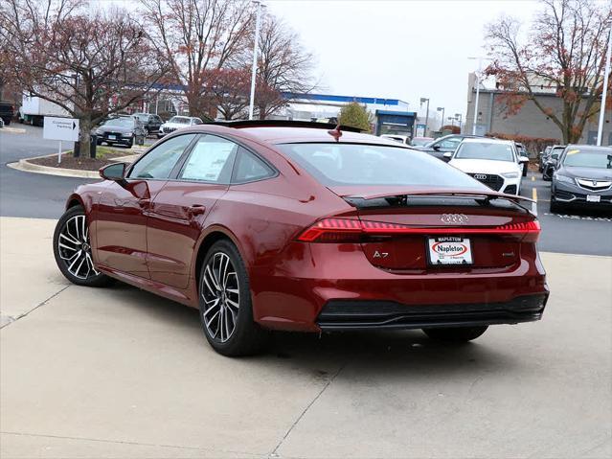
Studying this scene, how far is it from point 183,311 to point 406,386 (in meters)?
2.37

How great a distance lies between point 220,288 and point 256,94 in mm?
45037

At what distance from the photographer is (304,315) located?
15.5 feet

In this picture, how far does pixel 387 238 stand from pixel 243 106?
46.8 metres

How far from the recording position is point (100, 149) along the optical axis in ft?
100

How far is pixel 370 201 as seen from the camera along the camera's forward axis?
15.5 ft

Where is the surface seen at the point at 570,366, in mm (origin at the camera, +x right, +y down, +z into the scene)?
(1787, 926, 5617)

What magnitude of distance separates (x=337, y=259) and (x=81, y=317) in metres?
2.48

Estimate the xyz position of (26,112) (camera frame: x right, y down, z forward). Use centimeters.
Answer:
(-1873, -783, 5566)

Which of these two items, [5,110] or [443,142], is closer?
[443,142]

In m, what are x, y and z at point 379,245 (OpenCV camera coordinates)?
(0.42, 0.09, 4.73)

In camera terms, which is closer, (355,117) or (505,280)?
(505,280)

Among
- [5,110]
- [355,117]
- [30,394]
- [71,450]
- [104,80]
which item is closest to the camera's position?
[71,450]

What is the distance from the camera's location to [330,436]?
13.4 feet

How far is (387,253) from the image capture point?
473 cm

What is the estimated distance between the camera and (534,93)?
6034cm

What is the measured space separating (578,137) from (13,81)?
3939 centimetres

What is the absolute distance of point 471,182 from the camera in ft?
18.7

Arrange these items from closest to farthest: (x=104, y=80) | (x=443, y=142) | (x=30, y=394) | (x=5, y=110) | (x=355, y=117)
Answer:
(x=30, y=394) → (x=104, y=80) → (x=443, y=142) → (x=5, y=110) → (x=355, y=117)

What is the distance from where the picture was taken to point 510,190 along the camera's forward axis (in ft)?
61.8

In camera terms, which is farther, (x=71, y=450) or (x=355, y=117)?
(x=355, y=117)

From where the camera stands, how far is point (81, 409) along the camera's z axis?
4348 millimetres

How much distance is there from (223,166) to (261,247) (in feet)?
3.32
